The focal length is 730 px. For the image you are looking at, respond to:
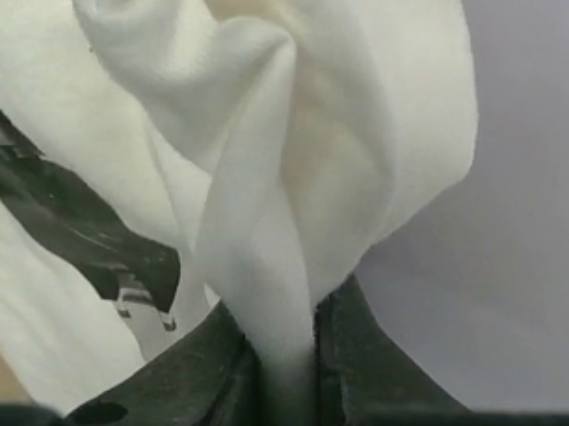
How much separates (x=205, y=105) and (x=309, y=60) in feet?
0.058

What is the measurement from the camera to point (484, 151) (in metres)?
0.320

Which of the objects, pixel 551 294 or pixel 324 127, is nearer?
pixel 324 127

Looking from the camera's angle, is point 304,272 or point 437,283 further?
point 437,283

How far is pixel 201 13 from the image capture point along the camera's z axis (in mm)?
109

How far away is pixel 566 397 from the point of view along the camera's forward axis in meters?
0.345

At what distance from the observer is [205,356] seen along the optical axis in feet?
0.309

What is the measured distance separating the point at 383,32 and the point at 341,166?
0.87 inches

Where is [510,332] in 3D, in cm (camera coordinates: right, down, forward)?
(11.2, 5.9, 35.9)

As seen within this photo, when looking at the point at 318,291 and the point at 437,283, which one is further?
the point at 437,283

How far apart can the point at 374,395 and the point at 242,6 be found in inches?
2.40

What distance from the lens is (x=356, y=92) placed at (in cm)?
11.1

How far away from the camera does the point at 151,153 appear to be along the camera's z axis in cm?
13.1

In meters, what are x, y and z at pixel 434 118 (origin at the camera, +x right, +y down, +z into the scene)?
(0.024, -0.015, 0.114)

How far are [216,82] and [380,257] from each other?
0.332m

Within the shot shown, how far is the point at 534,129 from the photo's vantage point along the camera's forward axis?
0.290 m

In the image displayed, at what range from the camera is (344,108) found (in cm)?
11.3

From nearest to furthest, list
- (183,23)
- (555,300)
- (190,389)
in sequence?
(190,389) < (183,23) < (555,300)

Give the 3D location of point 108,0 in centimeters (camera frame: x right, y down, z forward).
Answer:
(-2.6, -3.1, 10.7)

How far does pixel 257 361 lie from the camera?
0.095 meters

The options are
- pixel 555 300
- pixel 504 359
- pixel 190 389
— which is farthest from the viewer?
pixel 504 359
